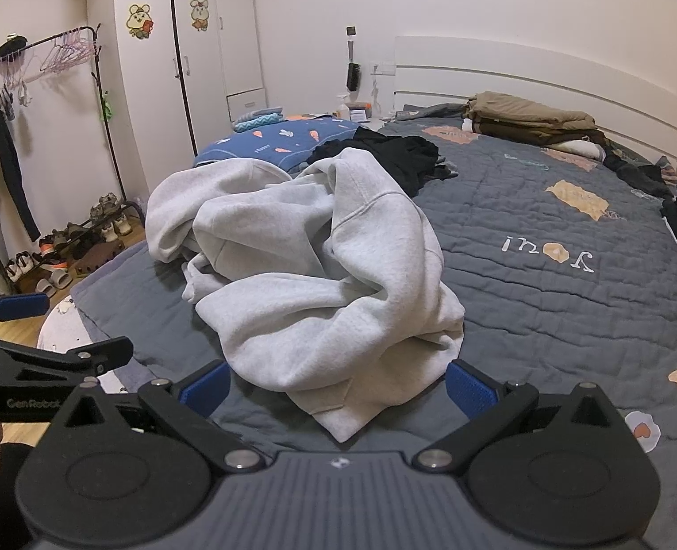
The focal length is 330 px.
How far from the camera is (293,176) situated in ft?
2.806

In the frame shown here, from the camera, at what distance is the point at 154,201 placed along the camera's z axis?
519mm

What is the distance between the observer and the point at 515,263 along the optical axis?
51.0 cm

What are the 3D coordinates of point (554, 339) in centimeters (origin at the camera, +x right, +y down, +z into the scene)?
(29.1, 8.5, 37.0)

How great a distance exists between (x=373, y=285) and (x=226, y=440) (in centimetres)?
22.4

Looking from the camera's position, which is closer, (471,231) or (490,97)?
(471,231)

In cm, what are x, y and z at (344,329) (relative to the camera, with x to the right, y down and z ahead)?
(0.5, 4.5, 26.8)

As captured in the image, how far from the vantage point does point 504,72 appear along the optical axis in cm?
132.8

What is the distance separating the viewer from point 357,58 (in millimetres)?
1782

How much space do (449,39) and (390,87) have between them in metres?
0.510

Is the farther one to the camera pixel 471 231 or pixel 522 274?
pixel 471 231

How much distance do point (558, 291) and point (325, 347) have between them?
408 mm

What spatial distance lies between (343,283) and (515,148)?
3.822 feet

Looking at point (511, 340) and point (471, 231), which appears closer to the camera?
point (511, 340)

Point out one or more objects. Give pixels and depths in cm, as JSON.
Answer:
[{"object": "crumpled light grey hoodie", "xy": [308, 271], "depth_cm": 39.8}, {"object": "blue patterned pillow", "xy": [277, 140], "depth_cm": 109.5}, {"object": "grey quilted bed", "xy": [564, 275], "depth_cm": 47.3}]

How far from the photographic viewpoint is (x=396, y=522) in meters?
0.040

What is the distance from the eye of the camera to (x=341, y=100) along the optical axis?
1.923m

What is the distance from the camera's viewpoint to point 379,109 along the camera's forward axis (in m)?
1.921
